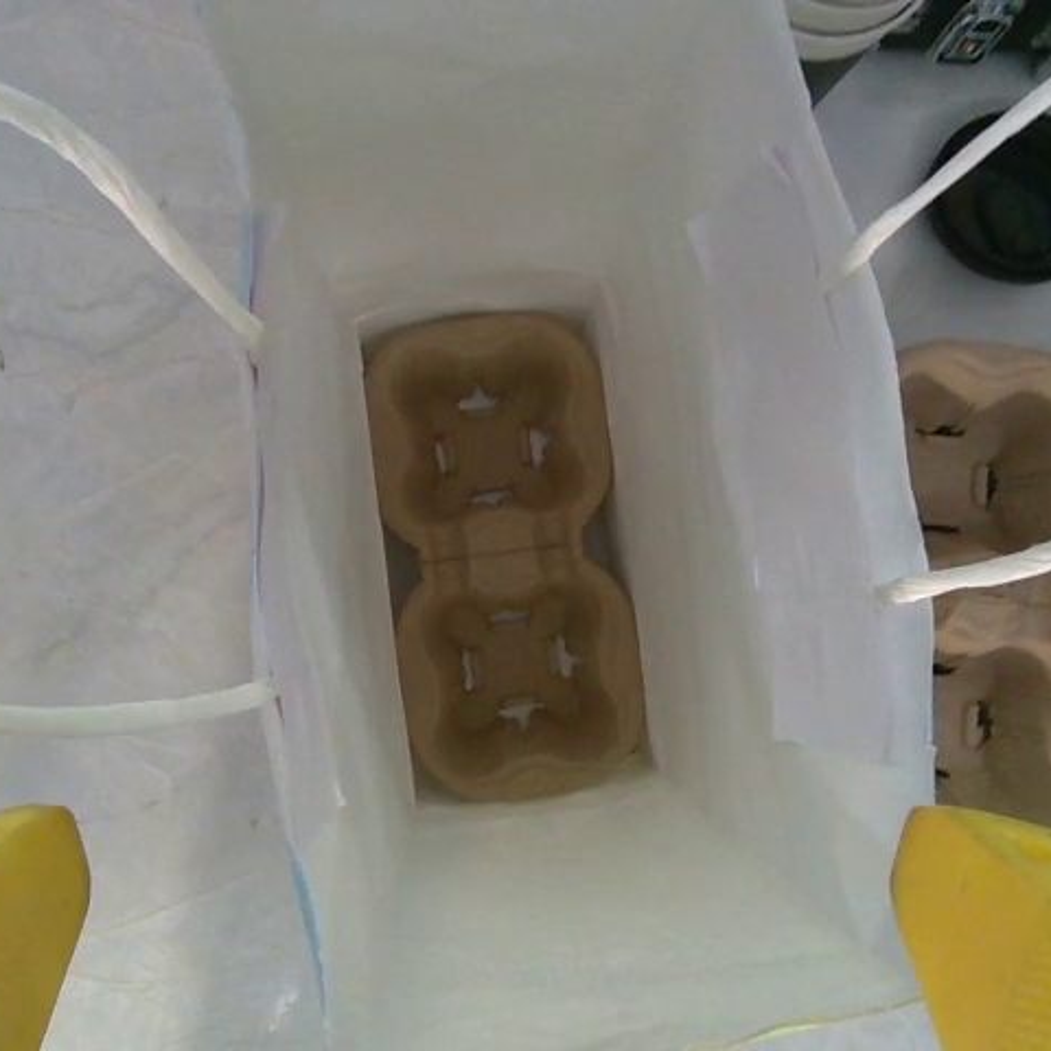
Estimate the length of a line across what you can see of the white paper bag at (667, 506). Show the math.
Real span ≈ 12.6 cm
Edges: (260, 539), (908, 487)
Span in pixels = √((908 - 260)² + (539 - 487)²) = 650 px
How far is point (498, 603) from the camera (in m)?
0.394
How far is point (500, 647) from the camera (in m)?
0.416
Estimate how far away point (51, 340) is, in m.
0.430
